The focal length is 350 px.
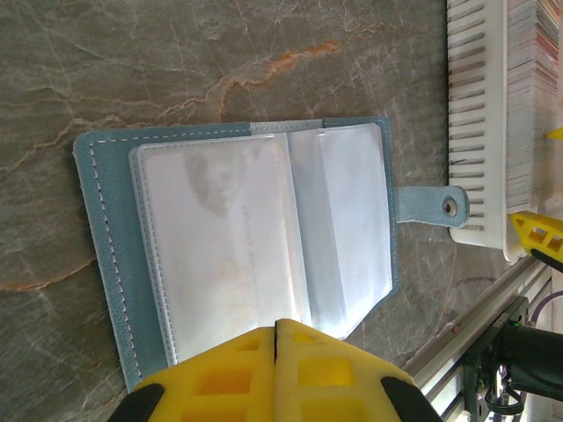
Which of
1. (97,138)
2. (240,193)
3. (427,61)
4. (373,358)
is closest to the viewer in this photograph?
(373,358)

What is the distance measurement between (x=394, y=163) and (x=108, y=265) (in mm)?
172

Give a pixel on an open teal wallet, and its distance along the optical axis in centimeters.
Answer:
(238, 255), 11.9 centimeters

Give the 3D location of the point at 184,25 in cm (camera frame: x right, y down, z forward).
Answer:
(-3.1, -6.2, 11.4)

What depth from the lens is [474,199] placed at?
0.249 metres

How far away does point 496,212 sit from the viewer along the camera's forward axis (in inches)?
9.33

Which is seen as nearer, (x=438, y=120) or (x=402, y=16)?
(x=402, y=16)

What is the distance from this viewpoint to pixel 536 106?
22.5cm

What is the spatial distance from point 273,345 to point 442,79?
255 millimetres

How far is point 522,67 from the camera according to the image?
22.4 cm

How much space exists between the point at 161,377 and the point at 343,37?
0.170 meters

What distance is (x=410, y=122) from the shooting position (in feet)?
0.734

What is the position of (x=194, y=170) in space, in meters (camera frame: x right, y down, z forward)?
(-0.025, -0.013, 0.107)

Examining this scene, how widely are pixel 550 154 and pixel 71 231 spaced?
1.016 ft

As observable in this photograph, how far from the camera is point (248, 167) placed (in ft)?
0.395

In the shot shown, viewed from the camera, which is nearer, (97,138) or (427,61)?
(97,138)

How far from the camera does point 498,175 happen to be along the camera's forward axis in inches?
9.24

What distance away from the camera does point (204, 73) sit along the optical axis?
120mm
